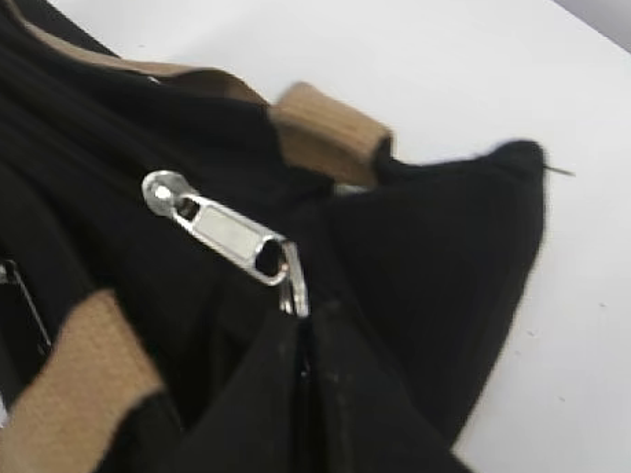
<question>From this vantage point, how far off is pixel (380,62)? In inches, please.</question>
<answer>14.4 inches</answer>
<question>What is the true 3D distance from pixel (410,158) to pixel (406,99)? In inches, please.</question>
<answer>1.4 inches</answer>
<question>Next, the distance between pixel (283,88) and pixel (146,43). In inches, please.</question>
<answer>3.4 inches</answer>
<question>Need depth of pixel (462,14) from the camera. In inches, please.</question>
<answer>14.7 inches</answer>
<question>How far does the camera sit from pixel (283,88)? In inches, please.</question>
<answer>14.4 inches</answer>
<question>Is pixel (117,343) less than 9 inches out from the lens?</question>
<answer>Yes</answer>
<question>I want to know how far pixel (406,99) is from the camera. In inches, please.</question>
<answer>14.1 inches</answer>
